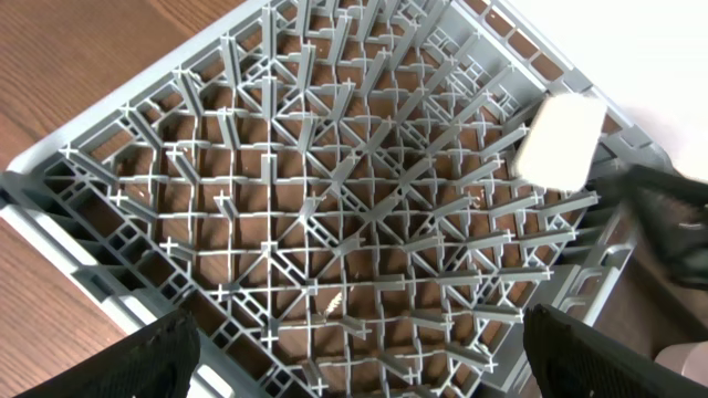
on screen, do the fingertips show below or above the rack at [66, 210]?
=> below
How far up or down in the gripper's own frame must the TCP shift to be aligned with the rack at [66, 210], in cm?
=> down by 8.4
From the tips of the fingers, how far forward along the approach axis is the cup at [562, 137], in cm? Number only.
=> 29.1
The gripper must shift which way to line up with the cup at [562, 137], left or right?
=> right
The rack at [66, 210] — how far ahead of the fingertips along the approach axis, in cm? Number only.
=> 22.3
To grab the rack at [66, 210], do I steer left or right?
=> left
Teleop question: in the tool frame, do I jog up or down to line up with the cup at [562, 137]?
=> down
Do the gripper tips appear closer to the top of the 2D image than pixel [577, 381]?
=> yes
